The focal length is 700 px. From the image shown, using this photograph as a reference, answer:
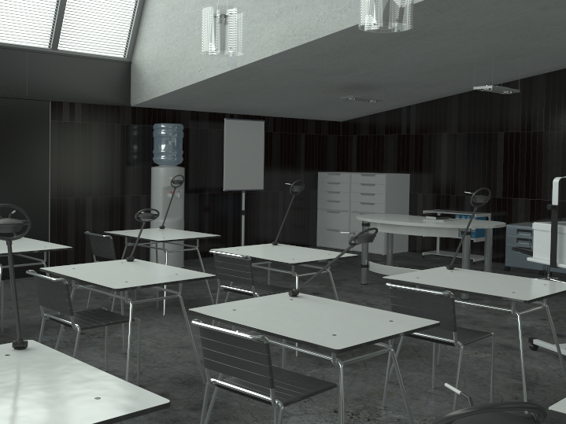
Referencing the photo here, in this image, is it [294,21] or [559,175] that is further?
[559,175]

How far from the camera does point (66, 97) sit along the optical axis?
7817 mm

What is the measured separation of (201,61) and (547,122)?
453 cm

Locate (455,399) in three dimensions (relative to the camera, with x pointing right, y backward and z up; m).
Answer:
(0.88, -3.67, -0.95)

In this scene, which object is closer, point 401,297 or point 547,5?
point 401,297

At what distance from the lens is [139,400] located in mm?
2022

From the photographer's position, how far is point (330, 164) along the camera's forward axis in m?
11.2

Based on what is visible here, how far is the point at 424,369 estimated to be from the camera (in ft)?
15.3

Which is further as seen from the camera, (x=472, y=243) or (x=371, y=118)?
(x=371, y=118)

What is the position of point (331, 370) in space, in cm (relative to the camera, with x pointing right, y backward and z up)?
(31, -459, -102)

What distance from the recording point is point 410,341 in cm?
534

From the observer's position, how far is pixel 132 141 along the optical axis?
8.50 meters

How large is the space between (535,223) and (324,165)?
6.16 m

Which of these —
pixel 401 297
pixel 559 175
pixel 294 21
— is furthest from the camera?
pixel 559 175

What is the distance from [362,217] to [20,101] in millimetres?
3931

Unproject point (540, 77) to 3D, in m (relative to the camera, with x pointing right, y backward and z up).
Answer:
(3.28, -9.04, 1.72)

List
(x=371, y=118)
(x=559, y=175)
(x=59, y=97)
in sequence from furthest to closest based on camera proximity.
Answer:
(x=371, y=118)
(x=559, y=175)
(x=59, y=97)

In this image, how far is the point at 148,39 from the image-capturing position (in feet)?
26.8

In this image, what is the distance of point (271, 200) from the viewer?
10294 millimetres

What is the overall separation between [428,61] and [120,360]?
15.9 ft

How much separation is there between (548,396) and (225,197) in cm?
607

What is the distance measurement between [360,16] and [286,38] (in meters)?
2.04

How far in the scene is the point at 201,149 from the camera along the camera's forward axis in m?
9.28
